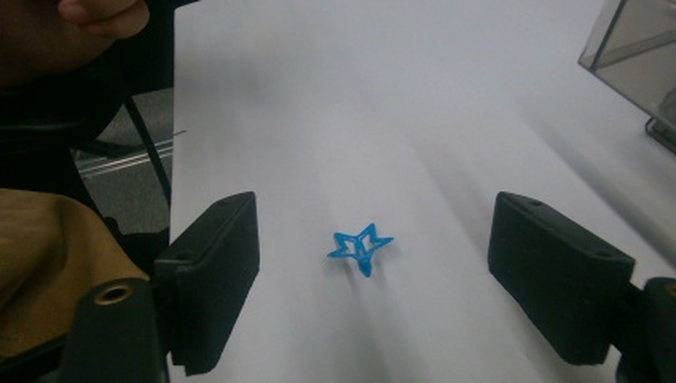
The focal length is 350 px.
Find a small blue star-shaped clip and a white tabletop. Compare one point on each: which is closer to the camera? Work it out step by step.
Small blue star-shaped clip: at (359, 248), depth ≈ 17.1 cm
White tabletop: at (319, 96), depth ≈ 24.9 cm
Depths: 17.1 < 24.9
Answer: small blue star-shaped clip
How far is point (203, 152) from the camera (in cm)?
22.6
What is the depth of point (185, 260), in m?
0.064
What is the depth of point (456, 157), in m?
0.202
